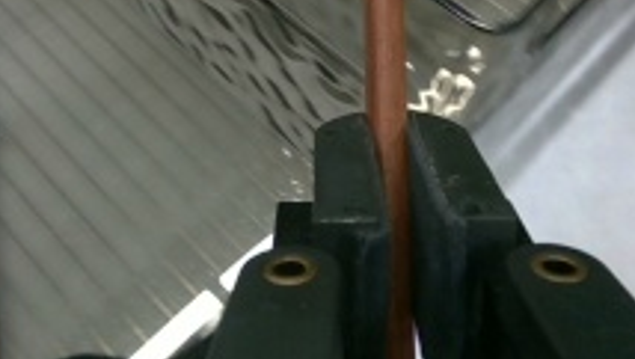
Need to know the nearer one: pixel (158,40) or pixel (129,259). pixel (129,259)
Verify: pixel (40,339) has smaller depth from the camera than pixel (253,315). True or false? false
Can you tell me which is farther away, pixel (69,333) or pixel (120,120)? pixel (120,120)
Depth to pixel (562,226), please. 0.225 metres
